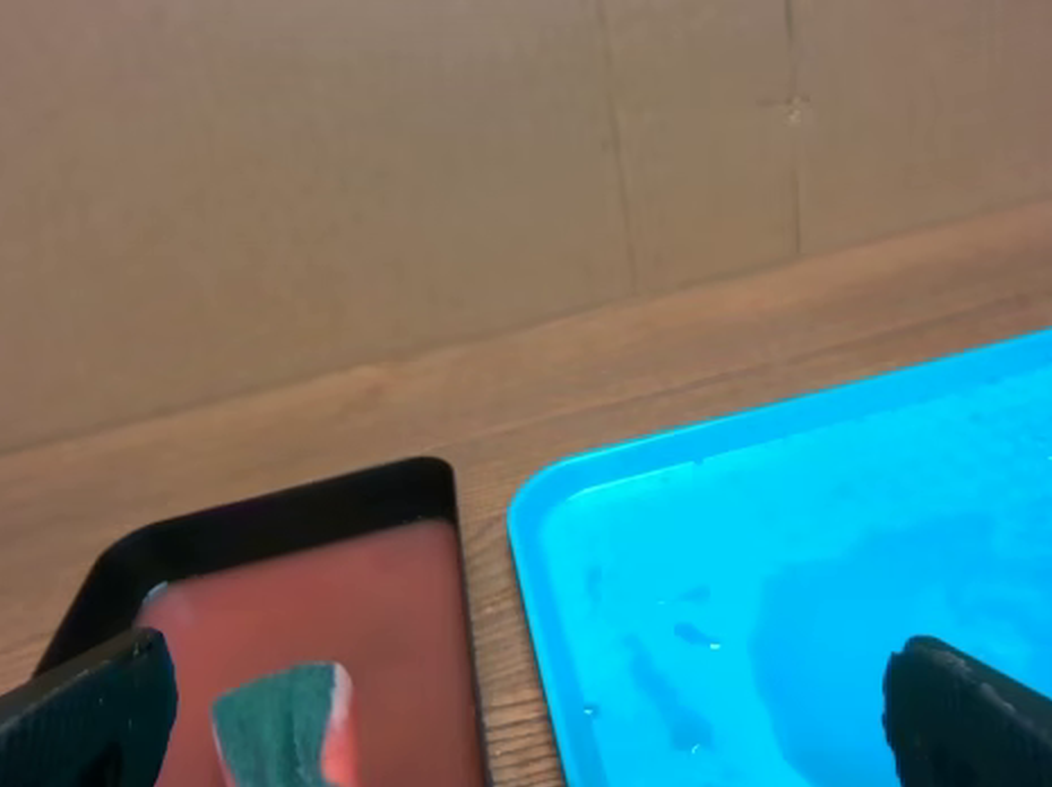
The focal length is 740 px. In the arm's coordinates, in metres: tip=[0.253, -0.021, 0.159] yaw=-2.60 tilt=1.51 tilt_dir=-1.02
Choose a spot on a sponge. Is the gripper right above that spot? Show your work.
Sponge: at (286, 742)
Spot straight below the gripper: below the picture
Offset right in the picture ≈ -0.118 m
Offset up in the picture ≈ 0.107 m
Picture right, in the arm's axes = (cos(yaw), sin(yaw)) = (cos(-2.60), sin(-2.60)) = (-0.857, -0.516)
Picture up, in the arm's axes = (-sin(yaw), cos(yaw)) = (0.516, -0.857)
Move = offset right × picture right + offset up × picture up = -0.118 × (-0.857, -0.516) + 0.107 × (0.516, -0.857) = (0.156, -0.031) m
New position = tip + move = (0.253, -0.021) + (0.156, -0.031) = (0.409, -0.052) m
Length of the move = √(0.156² + (-0.031)²) = 0.159 m
Lined up (within 0.02 m)? 0.159 ≥ 0.02, so no
